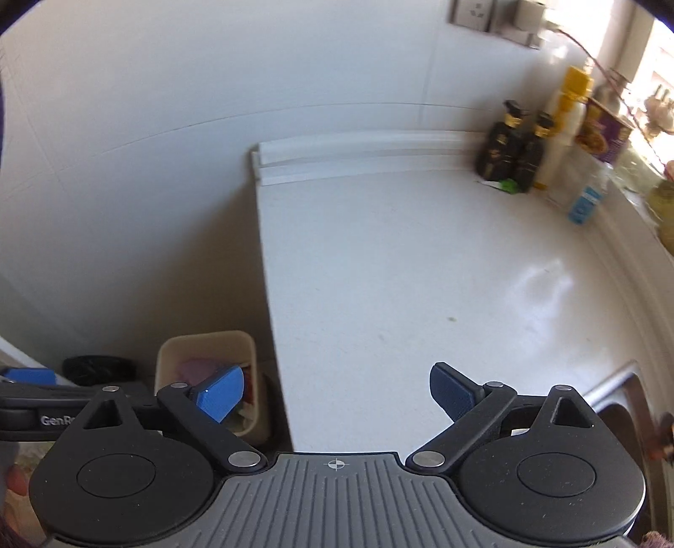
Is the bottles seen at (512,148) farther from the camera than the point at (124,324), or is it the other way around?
The point at (124,324)
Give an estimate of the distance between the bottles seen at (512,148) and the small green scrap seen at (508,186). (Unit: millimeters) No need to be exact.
Roughly 72 mm
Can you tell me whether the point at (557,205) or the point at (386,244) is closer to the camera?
The point at (386,244)
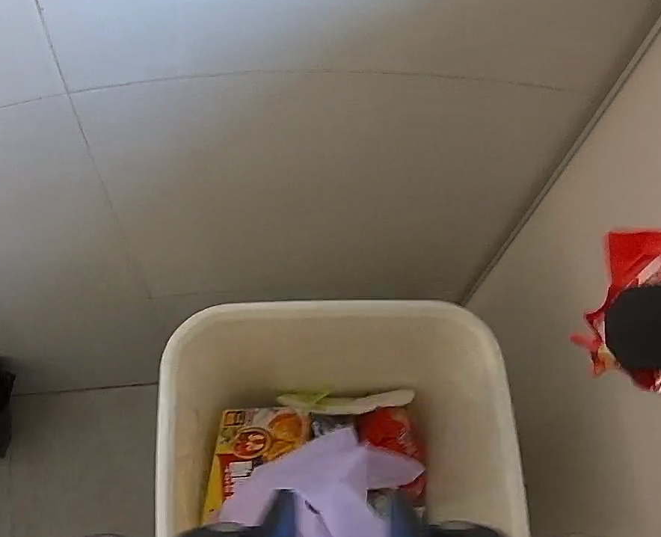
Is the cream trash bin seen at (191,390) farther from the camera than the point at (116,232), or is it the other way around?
The point at (116,232)
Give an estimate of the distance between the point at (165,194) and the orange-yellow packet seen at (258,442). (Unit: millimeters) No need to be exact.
Roughly 200 mm
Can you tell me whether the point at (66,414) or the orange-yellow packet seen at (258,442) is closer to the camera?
The orange-yellow packet seen at (258,442)
